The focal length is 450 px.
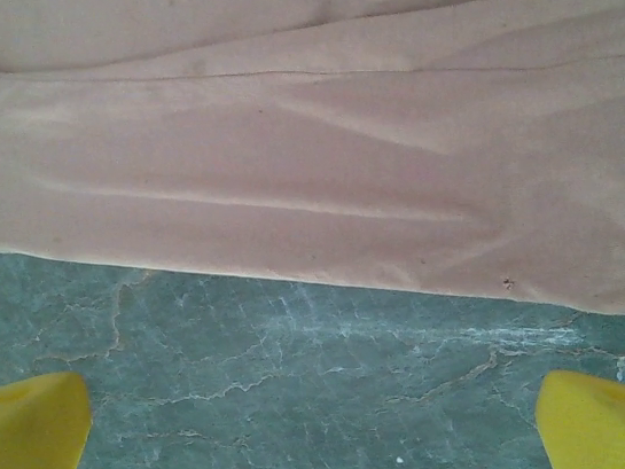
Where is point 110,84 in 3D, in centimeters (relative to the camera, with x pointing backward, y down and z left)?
(-24.0, -8.2, 11.0)

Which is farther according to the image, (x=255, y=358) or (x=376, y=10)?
(x=255, y=358)

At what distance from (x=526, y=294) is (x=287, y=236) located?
110mm

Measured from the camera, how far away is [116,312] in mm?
285

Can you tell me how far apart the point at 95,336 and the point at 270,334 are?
13.4 cm

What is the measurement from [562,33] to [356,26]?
0.078 m

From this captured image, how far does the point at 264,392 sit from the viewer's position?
254 mm

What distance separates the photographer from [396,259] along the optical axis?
203mm

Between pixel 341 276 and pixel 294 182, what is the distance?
5.0 cm

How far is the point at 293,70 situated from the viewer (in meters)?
0.199

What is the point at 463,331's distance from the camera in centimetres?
20.1

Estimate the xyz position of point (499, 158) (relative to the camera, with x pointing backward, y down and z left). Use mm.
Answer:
(-177, -30, -74)

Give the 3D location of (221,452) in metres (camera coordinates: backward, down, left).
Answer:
(-0.279, 0.135, 0.056)

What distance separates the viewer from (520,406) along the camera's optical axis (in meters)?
0.200

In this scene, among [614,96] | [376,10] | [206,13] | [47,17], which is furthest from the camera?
[47,17]

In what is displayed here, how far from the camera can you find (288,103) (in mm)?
204

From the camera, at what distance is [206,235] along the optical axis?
0.241 metres

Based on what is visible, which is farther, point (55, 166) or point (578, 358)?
point (55, 166)

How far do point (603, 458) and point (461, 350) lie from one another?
0.428 ft

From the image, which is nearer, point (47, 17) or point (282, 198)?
point (282, 198)

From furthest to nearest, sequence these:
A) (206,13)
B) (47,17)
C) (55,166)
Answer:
(55,166)
(47,17)
(206,13)

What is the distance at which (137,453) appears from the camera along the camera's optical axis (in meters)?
0.312

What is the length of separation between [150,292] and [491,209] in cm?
19.6
